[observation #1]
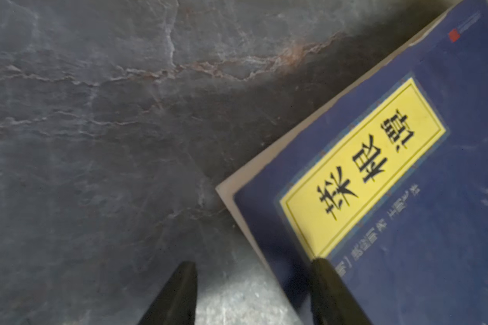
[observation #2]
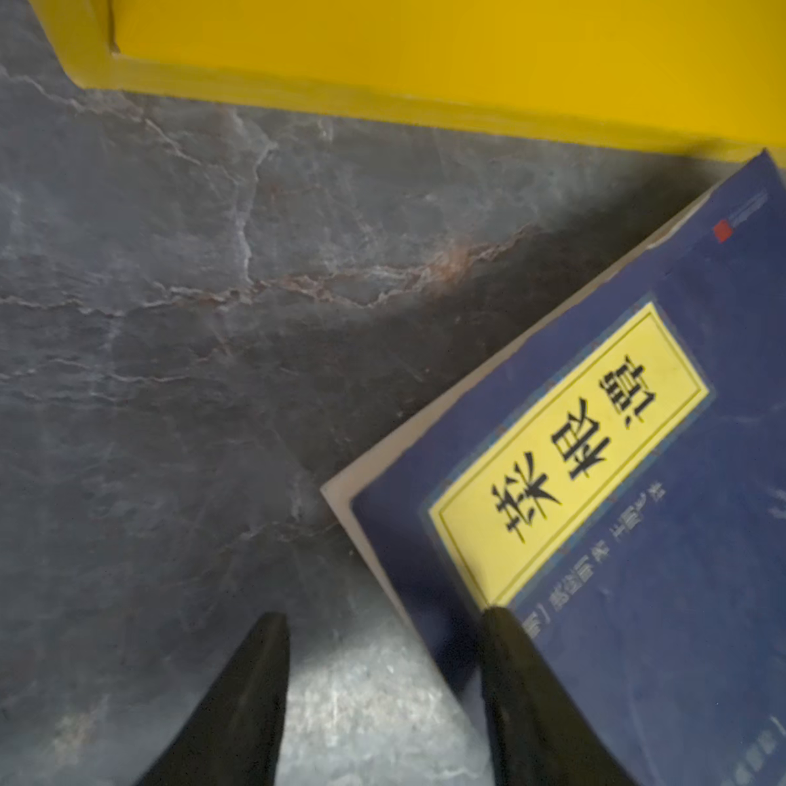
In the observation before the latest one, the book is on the right.
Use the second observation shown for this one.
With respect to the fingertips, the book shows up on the right side of the frame.
